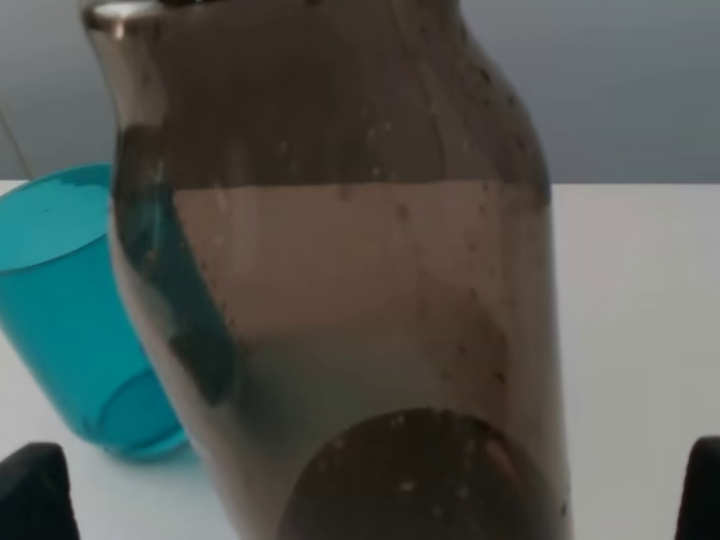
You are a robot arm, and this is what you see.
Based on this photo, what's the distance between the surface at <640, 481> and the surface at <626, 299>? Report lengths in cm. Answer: I'd say 8.8 cm.
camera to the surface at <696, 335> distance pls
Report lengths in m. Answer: It's roughly 0.294 m from the lens.
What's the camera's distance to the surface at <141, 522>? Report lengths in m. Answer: It's roughly 0.271 m from the lens.
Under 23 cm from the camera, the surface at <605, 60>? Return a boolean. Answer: False
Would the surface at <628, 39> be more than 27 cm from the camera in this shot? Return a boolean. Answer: True
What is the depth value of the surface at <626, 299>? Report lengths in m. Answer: Close to 0.317 m.
